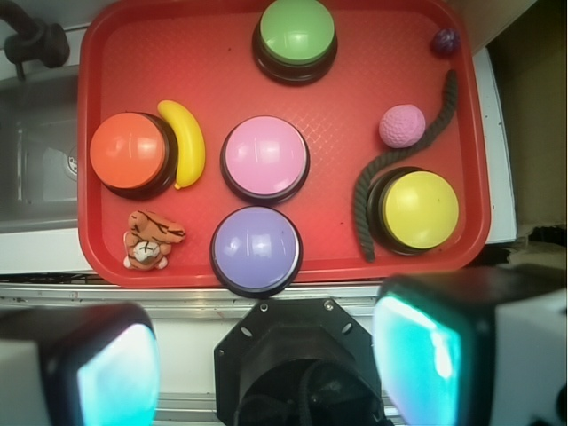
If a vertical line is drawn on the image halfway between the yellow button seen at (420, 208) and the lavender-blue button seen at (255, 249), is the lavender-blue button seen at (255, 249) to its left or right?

left

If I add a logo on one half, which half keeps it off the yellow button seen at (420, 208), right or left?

left

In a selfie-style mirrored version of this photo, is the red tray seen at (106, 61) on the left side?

no

